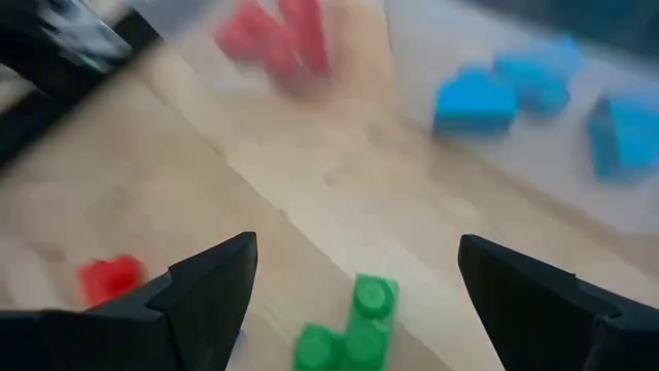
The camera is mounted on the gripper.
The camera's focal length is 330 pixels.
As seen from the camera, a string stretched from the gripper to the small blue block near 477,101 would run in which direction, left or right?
right
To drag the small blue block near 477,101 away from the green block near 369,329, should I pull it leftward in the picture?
no
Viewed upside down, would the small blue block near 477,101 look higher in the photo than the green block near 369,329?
no
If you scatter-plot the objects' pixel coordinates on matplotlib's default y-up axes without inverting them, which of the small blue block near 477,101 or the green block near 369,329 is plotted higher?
the green block
